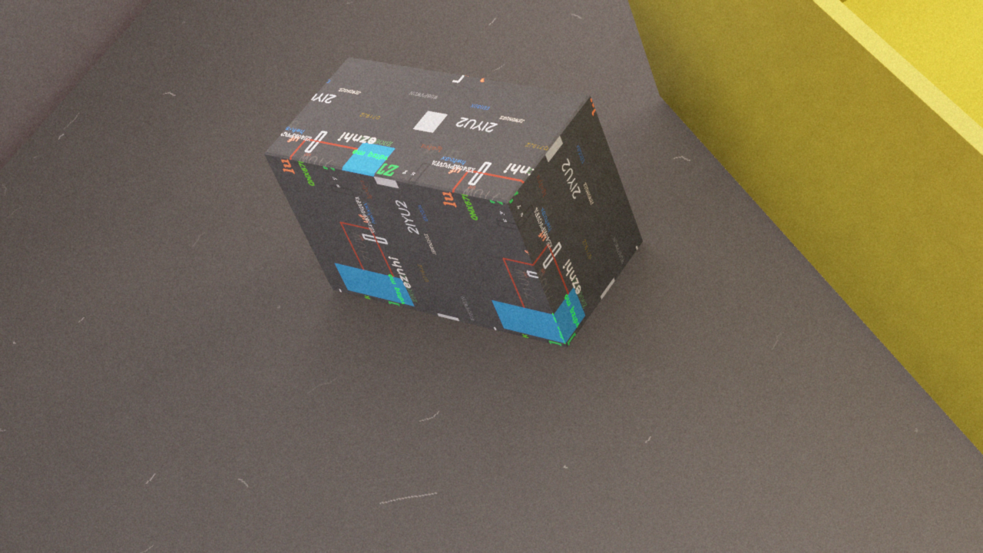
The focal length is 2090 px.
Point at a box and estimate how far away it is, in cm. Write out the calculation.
Pixel: (458, 197)
Edges: (271, 146), (641, 237)
Apparent span = √((641 − 271)² + (237 − 146)²) = 381 px
Real span ≈ 15.3 cm
Distance = focal length × real span / apparent span = 2090 × 15.3 / 381 = 83.9 cm
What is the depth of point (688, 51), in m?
0.82
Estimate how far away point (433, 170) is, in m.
0.79
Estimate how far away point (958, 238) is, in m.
0.62
